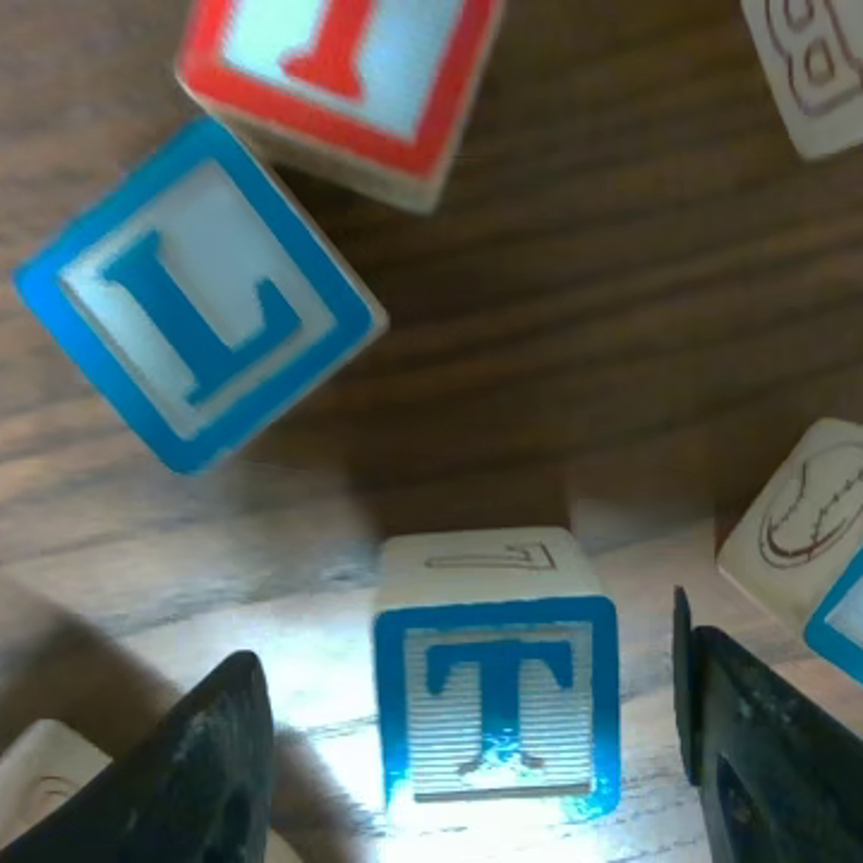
### Where's the pale block near x=497, y=612 relative to you, gripper frame, all three ways? Roughly is fine.
right: 1 cm, up: 1 cm, forward: 1 cm

### Find the gripper displacement, left-right and up-down in the camera view, that aligns it with the cube near x=344, y=75.
A: left: 1 cm, up: 7 cm B: left: 1 cm, down: 7 cm
A

### Say the depth of the cube near x=344, y=75.
A: 6 cm B: 14 cm C: 9 cm D: 4 cm
C

